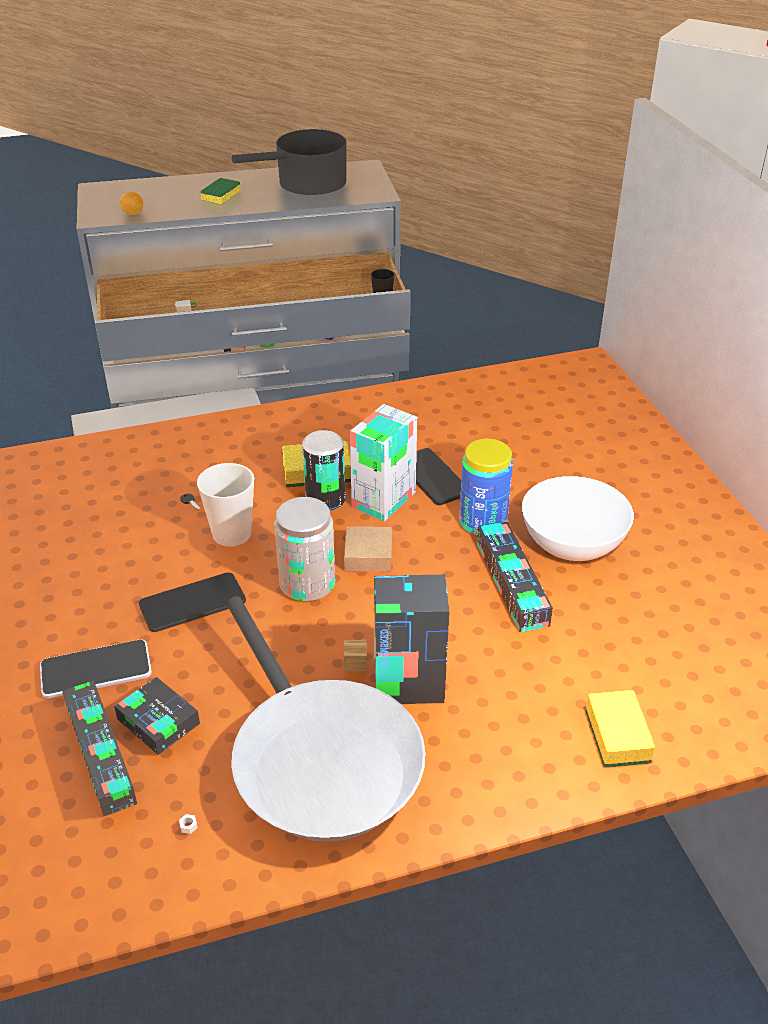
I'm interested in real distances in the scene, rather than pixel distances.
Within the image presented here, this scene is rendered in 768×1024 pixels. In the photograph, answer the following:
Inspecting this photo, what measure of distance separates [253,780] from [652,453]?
941mm

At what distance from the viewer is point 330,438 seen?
5.642ft

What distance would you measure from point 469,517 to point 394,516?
131 millimetres

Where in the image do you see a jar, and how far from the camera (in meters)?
[485, 484], 1.649 meters

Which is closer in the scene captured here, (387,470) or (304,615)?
(304,615)

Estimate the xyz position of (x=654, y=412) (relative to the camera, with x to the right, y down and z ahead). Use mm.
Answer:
(498, -183, 1989)

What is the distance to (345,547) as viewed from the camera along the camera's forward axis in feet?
5.440

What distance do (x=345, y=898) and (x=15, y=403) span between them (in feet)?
8.710

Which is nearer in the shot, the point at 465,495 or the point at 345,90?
the point at 465,495

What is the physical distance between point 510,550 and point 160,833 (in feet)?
2.158

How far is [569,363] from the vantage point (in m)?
2.119

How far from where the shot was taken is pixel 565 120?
3.707 metres

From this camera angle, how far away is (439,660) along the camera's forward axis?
1.405m

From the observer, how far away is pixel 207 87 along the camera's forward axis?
4516 millimetres

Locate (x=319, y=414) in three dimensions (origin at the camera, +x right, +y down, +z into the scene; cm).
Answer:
(-11.8, -17.9, 198.5)

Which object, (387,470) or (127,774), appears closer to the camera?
(127,774)

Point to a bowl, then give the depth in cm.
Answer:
(576,517), 174.2 cm

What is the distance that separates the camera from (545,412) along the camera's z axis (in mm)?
1989

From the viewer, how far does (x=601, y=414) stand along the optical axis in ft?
6.511
